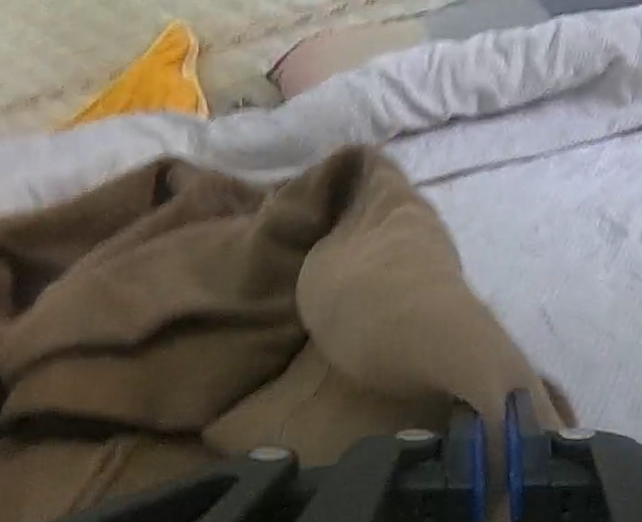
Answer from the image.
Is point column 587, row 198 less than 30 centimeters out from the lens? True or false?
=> False
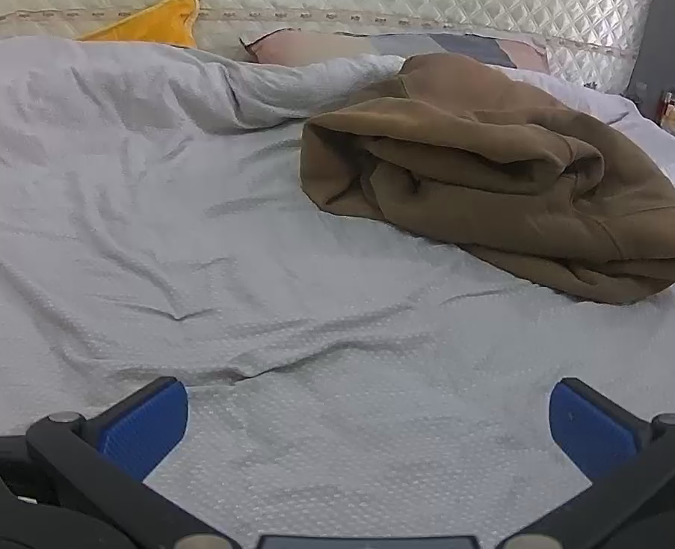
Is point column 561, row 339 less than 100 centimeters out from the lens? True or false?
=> True
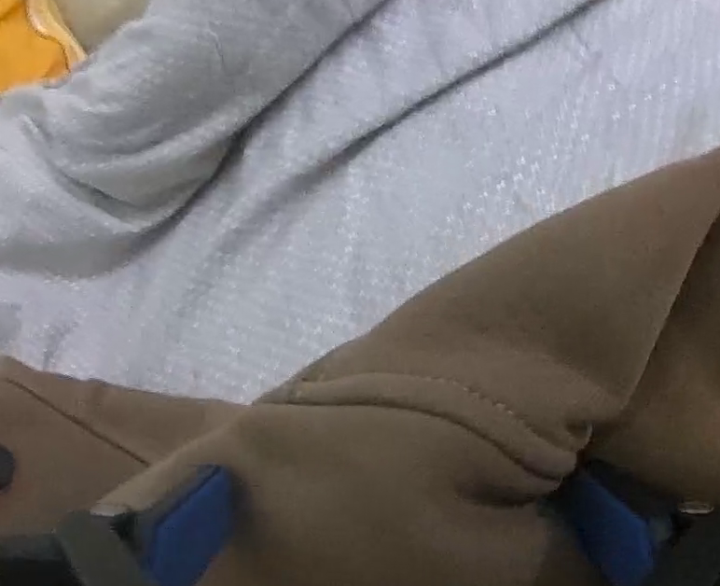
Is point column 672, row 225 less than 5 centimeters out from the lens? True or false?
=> False
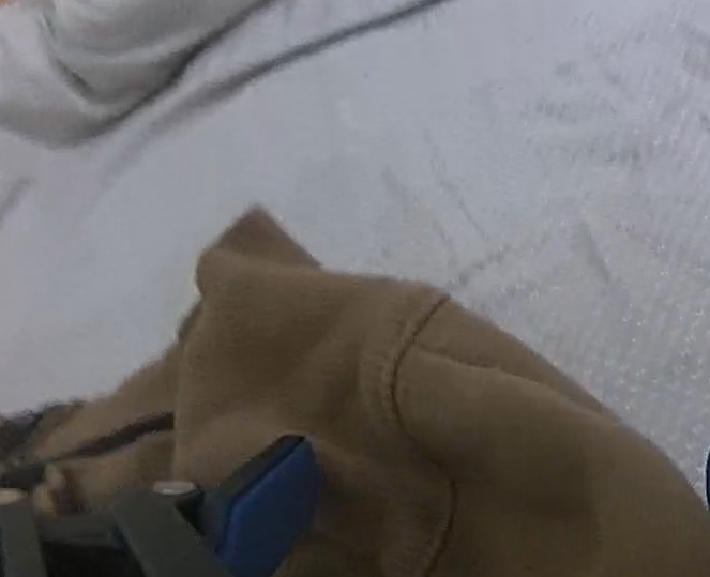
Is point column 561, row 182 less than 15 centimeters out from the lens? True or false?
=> False
